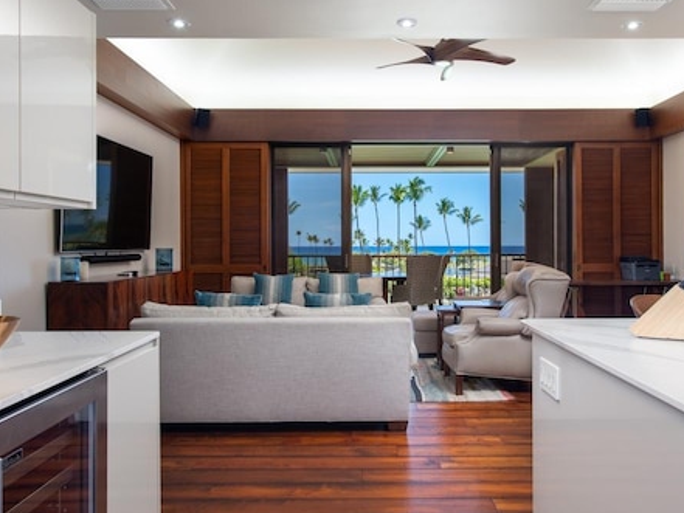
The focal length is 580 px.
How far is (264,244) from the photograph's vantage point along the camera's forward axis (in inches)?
267

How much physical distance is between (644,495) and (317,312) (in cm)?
263

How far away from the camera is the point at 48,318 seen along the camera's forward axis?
400 centimetres

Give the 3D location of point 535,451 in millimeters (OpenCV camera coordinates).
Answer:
(765, 768, 2285)

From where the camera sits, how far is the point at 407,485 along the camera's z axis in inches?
117

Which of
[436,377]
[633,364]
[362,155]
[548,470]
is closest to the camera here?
[633,364]

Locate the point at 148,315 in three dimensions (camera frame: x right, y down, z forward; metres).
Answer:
(-1.25, 0.38, 3.87)

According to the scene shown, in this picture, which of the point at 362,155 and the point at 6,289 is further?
the point at 362,155

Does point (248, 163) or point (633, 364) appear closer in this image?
point (633, 364)

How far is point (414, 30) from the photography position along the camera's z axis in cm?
351

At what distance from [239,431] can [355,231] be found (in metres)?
7.79

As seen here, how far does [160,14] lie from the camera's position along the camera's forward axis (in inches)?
130

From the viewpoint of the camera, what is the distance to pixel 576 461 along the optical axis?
187 centimetres

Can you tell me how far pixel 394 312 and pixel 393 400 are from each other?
567 millimetres

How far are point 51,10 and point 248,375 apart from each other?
2.38 meters

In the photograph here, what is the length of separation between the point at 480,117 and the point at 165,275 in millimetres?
3805

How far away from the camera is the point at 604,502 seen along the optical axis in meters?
1.65

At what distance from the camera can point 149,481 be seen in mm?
2194

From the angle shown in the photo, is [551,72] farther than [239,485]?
Yes

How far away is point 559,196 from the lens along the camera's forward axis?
6976mm

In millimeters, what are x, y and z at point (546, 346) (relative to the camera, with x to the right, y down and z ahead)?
(776, 339, 2182)

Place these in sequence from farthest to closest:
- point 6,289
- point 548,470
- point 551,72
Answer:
point 551,72 → point 6,289 → point 548,470

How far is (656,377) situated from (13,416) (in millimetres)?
1473
